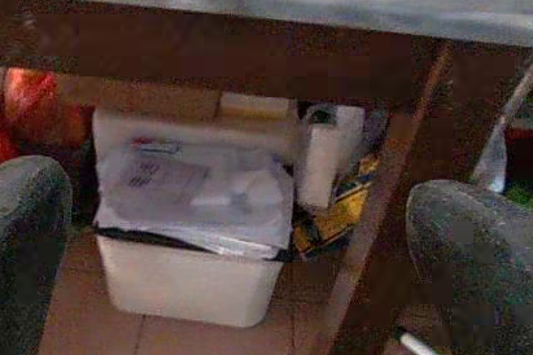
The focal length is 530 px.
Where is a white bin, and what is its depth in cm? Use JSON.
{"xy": [161, 281], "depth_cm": 93.8}
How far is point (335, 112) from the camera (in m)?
0.967
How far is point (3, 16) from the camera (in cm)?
38.5
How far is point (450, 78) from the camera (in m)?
0.389
